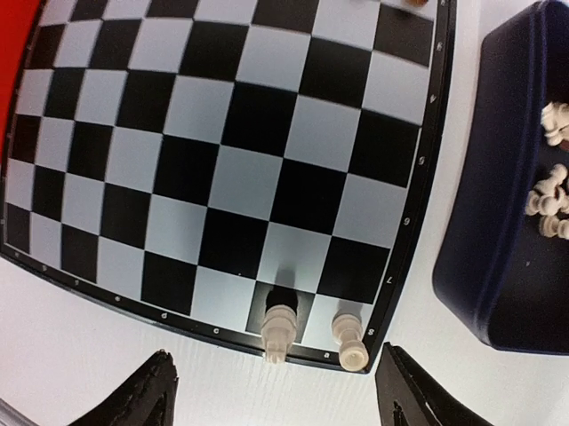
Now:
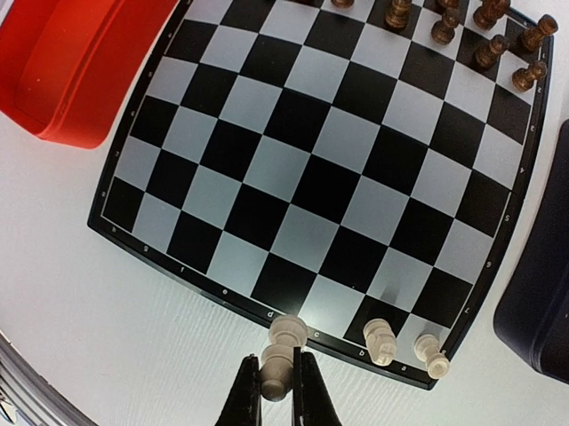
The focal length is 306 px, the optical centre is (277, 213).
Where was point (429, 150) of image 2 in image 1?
[299, 97]
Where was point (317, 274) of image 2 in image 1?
[198, 266]
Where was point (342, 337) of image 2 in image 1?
[244, 330]
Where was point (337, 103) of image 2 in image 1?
[184, 70]
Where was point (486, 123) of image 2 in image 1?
[373, 51]
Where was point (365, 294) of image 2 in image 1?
[256, 280]
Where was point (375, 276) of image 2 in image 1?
[262, 258]
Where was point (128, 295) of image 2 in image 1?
[50, 315]
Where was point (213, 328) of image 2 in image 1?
[127, 336]
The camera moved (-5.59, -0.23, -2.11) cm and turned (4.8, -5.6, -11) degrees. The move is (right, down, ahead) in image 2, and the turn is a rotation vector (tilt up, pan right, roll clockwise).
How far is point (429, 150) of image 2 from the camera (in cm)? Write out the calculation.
Match in image 1: (299, 97)
Lens distortion: too large to triangulate
Depth by eye ≈ 16.3 cm
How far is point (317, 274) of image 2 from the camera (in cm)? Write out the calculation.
Match in image 1: (198, 266)
Lens distortion: small
Without the rotation = (198, 266) rotated by (-4.8, 5.6, 11) degrees = (217, 278)
Shift in x = 217 - 317 = -100 px
Pixels from centre = 217 - 277 = -60 px
Depth = (focal length × move right - pixels from centre × move ahead) / shift = (306 × (-5.59) - (-60) × (-2.11)) / (-100) = (-1710.54 - 126.6) / (-100) = -1837.14 / (-100) = 18.4 cm
